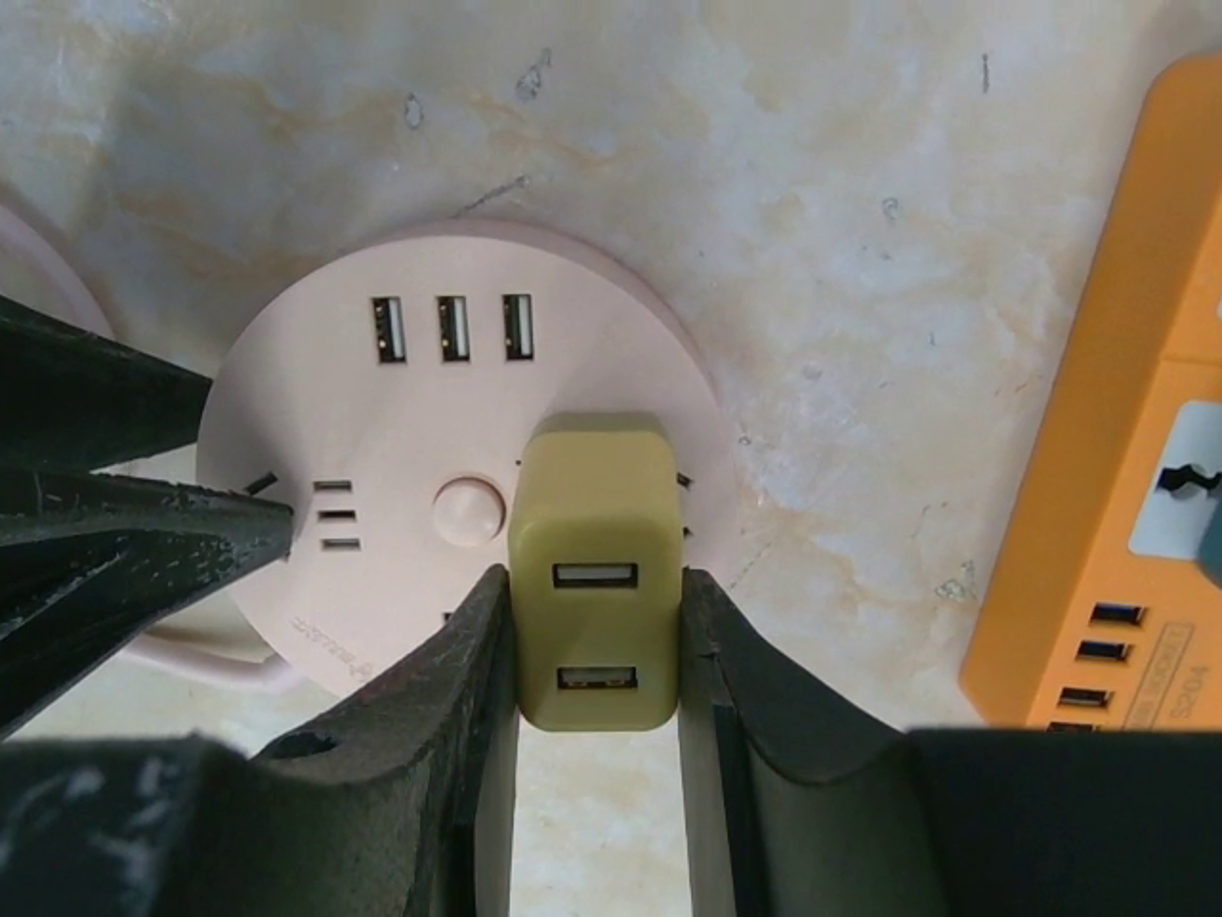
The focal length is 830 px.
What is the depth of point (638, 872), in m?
0.24
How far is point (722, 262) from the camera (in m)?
0.18
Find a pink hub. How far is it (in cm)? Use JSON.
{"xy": [377, 430], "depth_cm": 15.8}
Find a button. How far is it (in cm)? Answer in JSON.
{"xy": [468, 512], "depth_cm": 16.3}
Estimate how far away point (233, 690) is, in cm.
20.7
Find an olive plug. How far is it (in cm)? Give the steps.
Position in the image: (592, 507)
Edge pixels: (510, 574), (682, 574)
Apparent span = 682 − 510 = 172 px
Physical span ≈ 2.5 cm
Depth = focal length × physical span ÷ apparent span = 830 × 2.5 ÷ 172 = 12.1 cm
